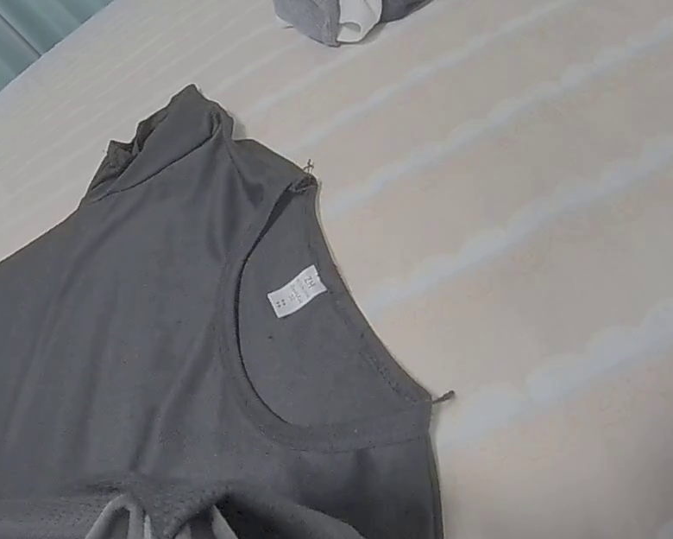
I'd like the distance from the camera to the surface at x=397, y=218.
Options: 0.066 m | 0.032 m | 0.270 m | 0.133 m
0.270 m
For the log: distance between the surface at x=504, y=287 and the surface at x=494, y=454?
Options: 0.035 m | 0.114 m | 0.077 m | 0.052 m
0.077 m
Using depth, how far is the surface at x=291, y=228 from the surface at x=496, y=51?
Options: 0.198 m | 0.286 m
0.198 m
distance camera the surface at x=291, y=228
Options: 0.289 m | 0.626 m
0.289 m
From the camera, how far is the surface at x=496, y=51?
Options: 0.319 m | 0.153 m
0.319 m
